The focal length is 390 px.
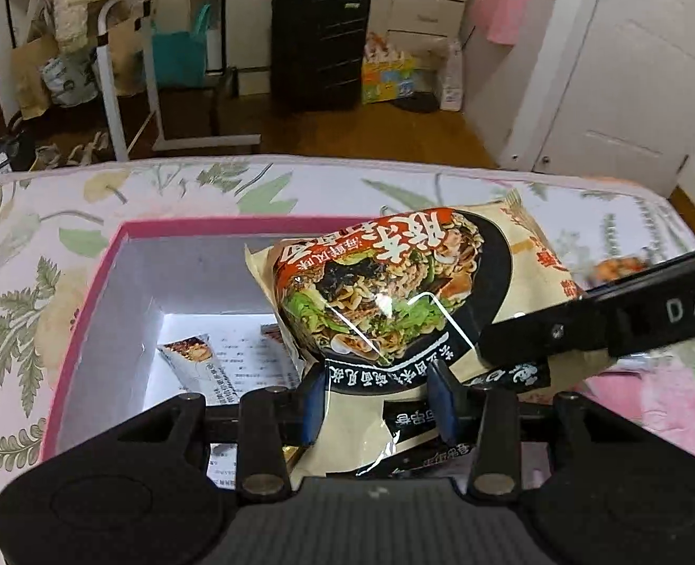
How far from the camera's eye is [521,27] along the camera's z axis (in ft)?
3.496

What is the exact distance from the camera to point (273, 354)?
0.311 metres

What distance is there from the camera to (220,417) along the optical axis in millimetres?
89

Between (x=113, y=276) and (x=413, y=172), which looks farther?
(x=413, y=172)

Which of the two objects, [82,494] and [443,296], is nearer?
[82,494]

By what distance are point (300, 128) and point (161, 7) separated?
2.838 feet

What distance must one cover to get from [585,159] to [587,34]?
538mm

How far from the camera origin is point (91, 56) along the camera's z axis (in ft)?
3.418

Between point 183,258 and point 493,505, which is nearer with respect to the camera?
point 493,505

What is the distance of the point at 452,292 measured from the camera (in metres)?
0.156

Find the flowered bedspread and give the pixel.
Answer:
(11, 227)

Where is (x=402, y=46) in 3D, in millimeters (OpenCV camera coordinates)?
(229, -1056, 1527)

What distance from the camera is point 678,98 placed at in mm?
1033

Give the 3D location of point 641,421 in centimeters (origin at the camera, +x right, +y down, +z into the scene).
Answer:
(27.3, 13.3, 27.8)

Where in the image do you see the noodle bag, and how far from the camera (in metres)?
(392, 289), 0.156 metres

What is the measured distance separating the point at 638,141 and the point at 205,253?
1696mm

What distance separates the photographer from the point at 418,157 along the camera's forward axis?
1.350 metres

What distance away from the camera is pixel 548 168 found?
4.449 feet

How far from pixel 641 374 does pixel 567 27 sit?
1.171m
